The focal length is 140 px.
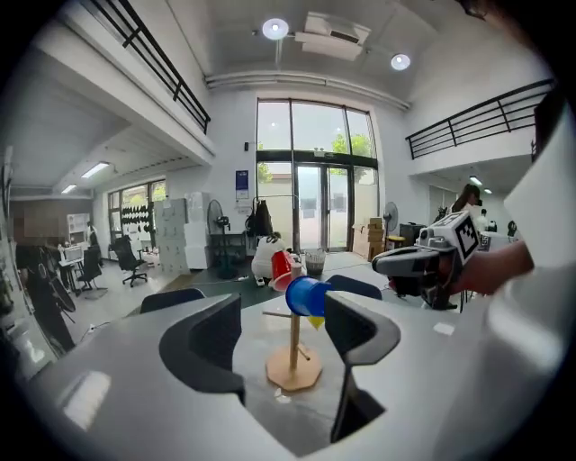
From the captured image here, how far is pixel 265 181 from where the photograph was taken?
3.30 m

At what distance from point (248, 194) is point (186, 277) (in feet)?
7.51

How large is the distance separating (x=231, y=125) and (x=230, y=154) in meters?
0.82

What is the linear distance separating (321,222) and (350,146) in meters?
2.39

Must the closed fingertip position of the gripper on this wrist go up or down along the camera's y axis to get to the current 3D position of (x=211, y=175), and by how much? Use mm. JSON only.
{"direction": "up", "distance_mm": 1291}

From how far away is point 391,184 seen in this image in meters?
3.25

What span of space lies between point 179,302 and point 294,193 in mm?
3222

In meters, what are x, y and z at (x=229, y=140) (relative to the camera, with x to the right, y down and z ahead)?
(-1.333, -2.127, 2.844)

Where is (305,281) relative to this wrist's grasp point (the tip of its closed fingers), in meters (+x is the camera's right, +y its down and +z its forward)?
(0.026, 0.032, 0.094)

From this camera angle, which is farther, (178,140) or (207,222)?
(207,222)

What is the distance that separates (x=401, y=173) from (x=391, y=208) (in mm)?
1363

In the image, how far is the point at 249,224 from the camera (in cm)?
298.2

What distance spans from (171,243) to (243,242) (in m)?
1.69

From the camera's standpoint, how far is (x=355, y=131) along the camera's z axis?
3.35 metres

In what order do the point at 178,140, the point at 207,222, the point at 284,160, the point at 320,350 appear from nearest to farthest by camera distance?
1. the point at 320,350
2. the point at 178,140
3. the point at 207,222
4. the point at 284,160

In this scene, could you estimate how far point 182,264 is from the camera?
262.6cm

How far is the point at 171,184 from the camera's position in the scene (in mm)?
2811

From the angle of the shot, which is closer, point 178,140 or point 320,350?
point 320,350

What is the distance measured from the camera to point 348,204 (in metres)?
3.52

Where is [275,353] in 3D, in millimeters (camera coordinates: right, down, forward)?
(-25, 400, 337)

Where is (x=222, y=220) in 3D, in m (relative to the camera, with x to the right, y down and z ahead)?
(-1.068, -0.123, 2.254)

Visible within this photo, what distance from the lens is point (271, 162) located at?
3246 millimetres

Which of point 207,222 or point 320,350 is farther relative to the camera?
point 207,222

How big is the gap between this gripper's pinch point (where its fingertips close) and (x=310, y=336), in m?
0.46

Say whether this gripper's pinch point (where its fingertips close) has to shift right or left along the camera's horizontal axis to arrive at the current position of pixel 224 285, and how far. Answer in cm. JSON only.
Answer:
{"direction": "left", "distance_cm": 98.9}

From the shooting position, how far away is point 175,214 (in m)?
2.51

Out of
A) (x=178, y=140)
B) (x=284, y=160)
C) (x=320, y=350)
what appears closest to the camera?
(x=320, y=350)
